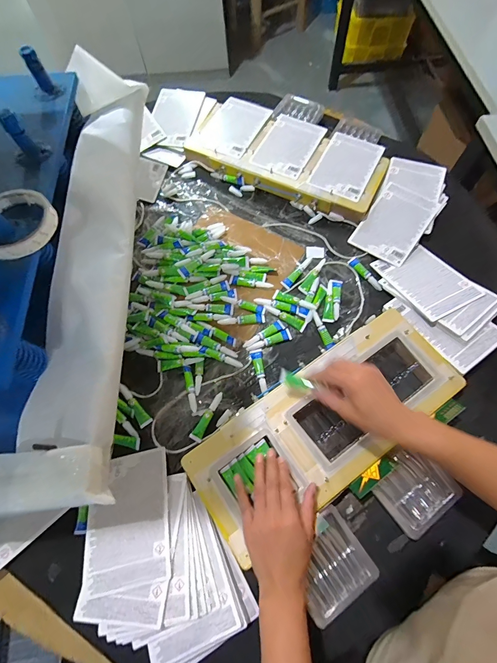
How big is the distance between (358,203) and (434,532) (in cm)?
57.9

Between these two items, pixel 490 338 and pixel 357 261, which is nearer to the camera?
pixel 490 338

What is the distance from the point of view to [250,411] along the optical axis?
48.8 cm

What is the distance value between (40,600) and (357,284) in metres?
0.691

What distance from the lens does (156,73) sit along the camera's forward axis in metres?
2.108

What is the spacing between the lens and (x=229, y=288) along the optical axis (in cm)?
59.6

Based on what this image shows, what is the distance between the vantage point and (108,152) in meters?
0.489

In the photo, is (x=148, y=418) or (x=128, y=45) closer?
(x=148, y=418)

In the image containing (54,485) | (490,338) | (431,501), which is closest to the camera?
(54,485)

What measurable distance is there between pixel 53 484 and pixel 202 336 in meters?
0.295

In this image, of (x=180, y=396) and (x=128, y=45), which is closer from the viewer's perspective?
(x=180, y=396)

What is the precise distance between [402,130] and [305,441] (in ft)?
7.456

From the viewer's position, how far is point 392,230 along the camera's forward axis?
633 mm

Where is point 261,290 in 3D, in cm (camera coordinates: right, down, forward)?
(2.5, -7.6, 60.5)

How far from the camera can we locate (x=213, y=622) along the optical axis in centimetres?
39.1

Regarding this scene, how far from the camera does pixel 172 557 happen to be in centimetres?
41.7

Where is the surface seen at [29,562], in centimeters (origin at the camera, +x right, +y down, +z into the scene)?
(-30.5, 32.4, 45.1)

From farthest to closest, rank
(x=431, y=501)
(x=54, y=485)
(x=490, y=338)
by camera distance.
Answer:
(x=490, y=338) → (x=431, y=501) → (x=54, y=485)

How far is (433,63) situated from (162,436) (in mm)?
2361

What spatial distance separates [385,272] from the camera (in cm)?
60.9

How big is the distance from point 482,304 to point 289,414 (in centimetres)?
38.3

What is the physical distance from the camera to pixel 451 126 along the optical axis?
1245 mm

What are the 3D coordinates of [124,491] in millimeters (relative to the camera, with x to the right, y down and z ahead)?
(-179, 233, 464)
